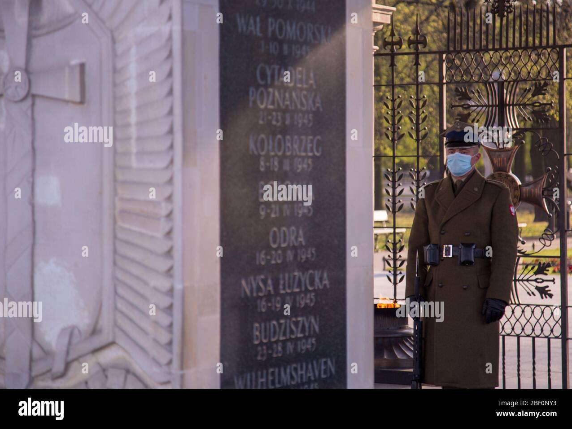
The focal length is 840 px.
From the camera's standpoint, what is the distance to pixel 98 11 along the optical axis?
13.3ft

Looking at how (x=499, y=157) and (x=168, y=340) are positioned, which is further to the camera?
(x=499, y=157)

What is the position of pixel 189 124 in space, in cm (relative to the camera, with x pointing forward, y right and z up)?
(383, -44, 41)

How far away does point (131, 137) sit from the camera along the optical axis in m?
3.96

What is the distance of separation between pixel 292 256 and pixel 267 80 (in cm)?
92

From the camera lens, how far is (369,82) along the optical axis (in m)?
4.89

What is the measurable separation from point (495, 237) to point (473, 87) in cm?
511

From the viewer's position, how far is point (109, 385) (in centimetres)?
406

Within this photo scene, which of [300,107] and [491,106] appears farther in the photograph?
[491,106]

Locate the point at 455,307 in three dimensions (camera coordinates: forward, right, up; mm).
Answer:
(5115, 1033, -568)

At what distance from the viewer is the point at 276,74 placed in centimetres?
433

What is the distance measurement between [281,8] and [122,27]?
0.87 metres

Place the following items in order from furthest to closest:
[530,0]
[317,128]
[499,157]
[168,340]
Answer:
[530,0] → [499,157] → [317,128] → [168,340]

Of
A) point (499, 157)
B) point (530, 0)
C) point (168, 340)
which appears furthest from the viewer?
point (530, 0)

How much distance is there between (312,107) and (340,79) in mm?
286

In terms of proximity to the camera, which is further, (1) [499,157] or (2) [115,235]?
(1) [499,157]

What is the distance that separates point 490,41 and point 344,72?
34.3ft

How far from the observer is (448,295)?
5.13 meters

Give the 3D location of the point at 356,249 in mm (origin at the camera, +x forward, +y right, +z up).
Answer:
(4792, 405, -201)

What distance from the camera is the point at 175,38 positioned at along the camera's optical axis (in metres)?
3.79

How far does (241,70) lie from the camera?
13.6ft

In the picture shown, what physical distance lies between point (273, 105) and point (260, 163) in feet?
1.05

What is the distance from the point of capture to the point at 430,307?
5.25 metres
